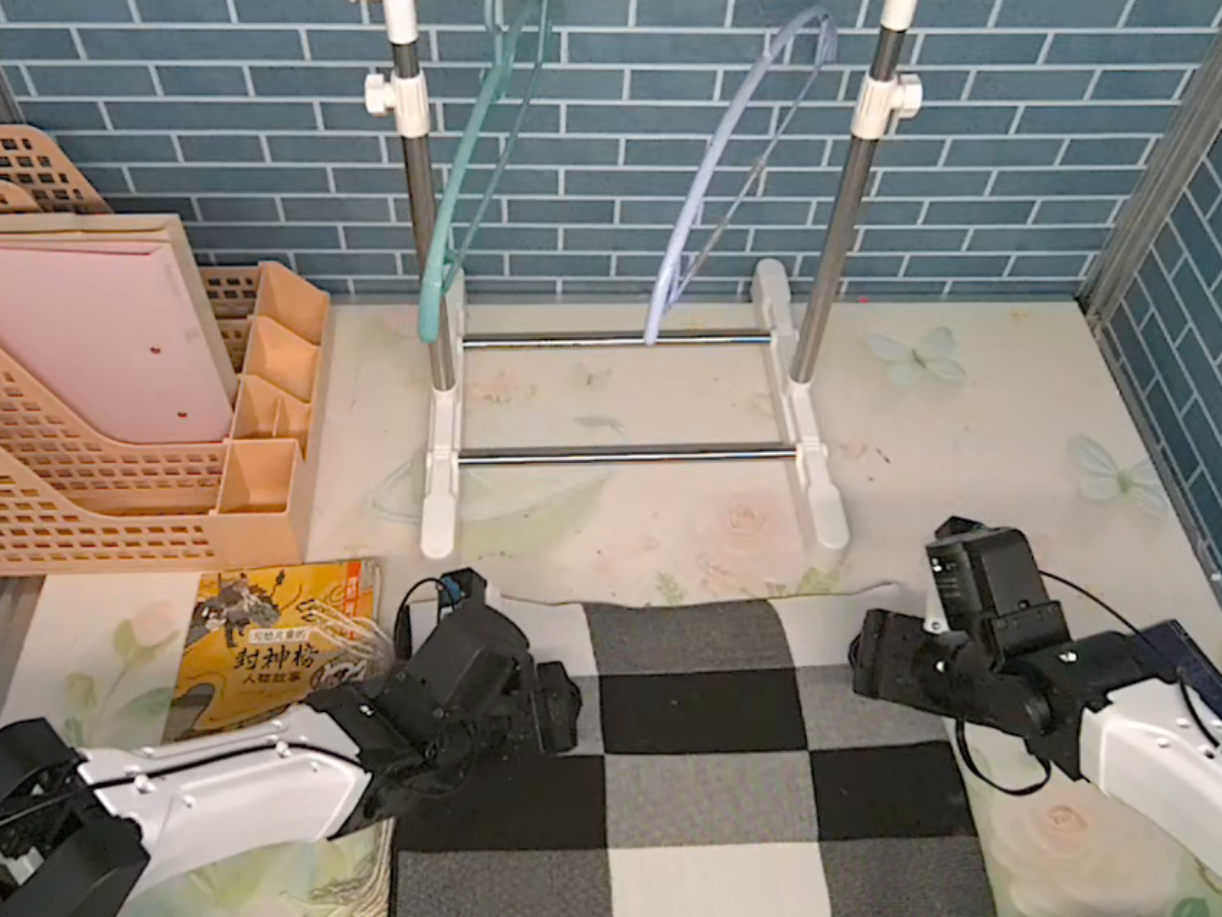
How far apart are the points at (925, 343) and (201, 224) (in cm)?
83.3
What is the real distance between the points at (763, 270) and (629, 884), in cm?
68.0
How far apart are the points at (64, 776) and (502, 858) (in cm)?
42.3
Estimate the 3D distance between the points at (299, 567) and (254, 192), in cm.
41.8
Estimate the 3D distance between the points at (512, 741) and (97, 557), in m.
0.45
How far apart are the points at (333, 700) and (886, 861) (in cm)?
46.0
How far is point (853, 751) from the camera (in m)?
0.88
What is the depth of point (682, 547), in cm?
103.1
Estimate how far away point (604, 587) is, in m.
1.00
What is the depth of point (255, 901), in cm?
82.4
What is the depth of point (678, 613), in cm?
96.9
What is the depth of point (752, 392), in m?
1.16
